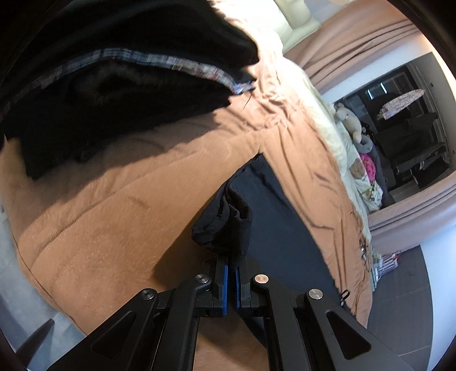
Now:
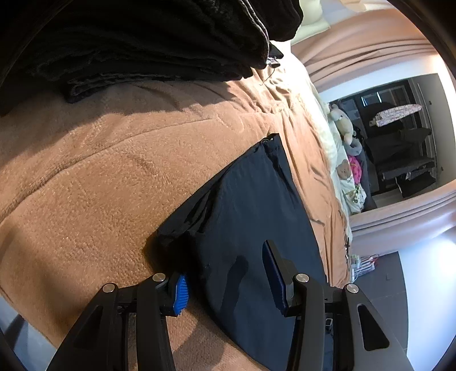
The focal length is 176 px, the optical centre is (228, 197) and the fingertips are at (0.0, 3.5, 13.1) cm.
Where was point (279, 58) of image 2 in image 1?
[253, 81]
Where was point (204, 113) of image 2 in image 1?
[189, 149]
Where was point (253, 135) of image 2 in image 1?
[240, 158]
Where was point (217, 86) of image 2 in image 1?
[201, 119]
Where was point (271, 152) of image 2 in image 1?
[257, 170]
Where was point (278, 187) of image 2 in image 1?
[269, 201]
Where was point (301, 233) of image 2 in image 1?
[301, 242]
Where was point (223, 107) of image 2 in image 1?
[209, 138]
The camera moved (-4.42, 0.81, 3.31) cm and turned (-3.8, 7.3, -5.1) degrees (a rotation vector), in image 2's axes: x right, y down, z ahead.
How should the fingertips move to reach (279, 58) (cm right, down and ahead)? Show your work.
In image 1: (253, 81)
Lens distortion: too large to triangulate
Estimated depth ≈ 17.2 cm
Right of the camera ≈ 6.8 cm
Down from the camera ≈ -18.7 cm
From the fingertips = (right, down, depth) − fingertips = (6.8, -18.7, 17.2) − (0.0, 3.5, 13.1) = (6.8, -22.2, 4.1) cm
Between the fingers? no
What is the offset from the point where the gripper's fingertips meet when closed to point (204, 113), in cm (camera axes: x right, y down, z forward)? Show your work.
In image 1: (189, 149)
Lens distortion: small
With the camera's turn undone = (189, 149) rotated by (3.8, -7.3, 5.1) degrees = (169, 130)
Shift in x = 169 − 204 = -35 px
Pixels from centre = 169 − 228 = -59 px
Depth = (focal length × move right − pixels from centre × move ahead) / shift = (176 × (-4.42) − (-59) × 3.31) / (-35) = (-777.92 − (-195.29)) / (-35) = -582.63 / (-35) = 16.6 cm
Right of the camera ≈ -2.5 cm
Down from the camera ≈ -8.7 cm
From the fingertips = (right, down, depth) − fingertips = (-2.5, -8.7, 16.6) − (0.0, 3.5, 13.1) = (-2.5, -12.2, 3.5) cm
Between the fingers? no
